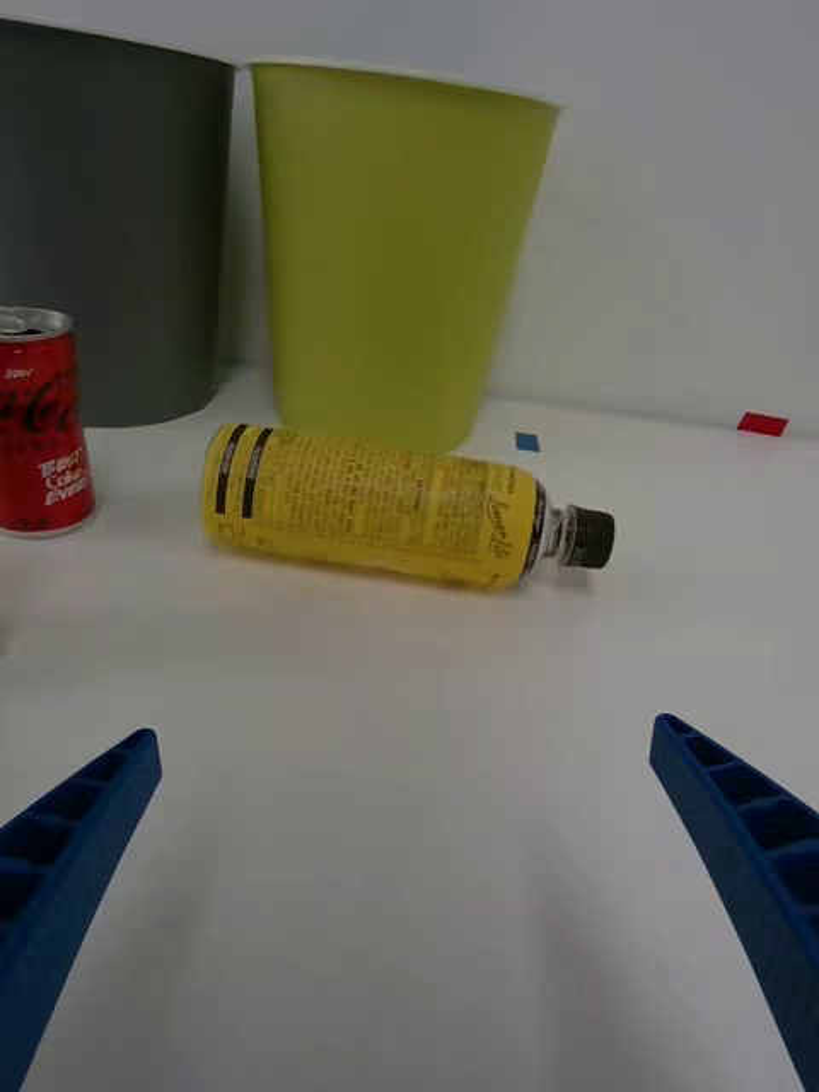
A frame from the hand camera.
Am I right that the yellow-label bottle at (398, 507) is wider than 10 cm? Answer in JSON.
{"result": false}

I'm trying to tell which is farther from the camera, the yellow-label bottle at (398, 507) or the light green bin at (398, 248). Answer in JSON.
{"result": "light green bin"}

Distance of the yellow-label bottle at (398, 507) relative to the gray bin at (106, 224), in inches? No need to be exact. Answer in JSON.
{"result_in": 10}

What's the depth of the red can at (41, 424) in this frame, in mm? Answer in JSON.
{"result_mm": 315}

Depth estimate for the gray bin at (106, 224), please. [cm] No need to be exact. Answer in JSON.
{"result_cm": 40}

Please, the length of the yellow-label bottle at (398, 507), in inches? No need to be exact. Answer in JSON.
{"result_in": 8}

